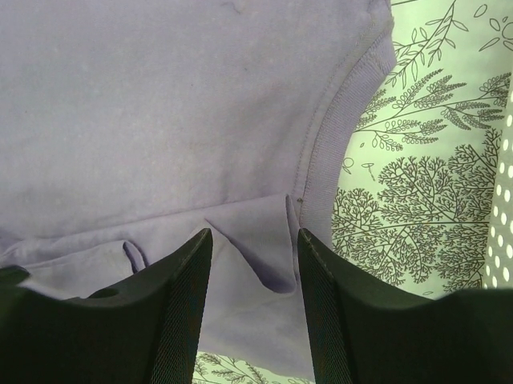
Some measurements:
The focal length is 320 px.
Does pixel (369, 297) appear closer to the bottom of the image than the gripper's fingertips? Yes.
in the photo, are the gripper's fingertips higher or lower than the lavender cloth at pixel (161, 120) The gripper's fingertips are lower in the photo.
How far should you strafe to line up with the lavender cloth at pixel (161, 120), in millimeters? Estimate: 57 millimeters left.
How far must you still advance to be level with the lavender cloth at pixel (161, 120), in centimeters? I'd say 7.8 centimeters.
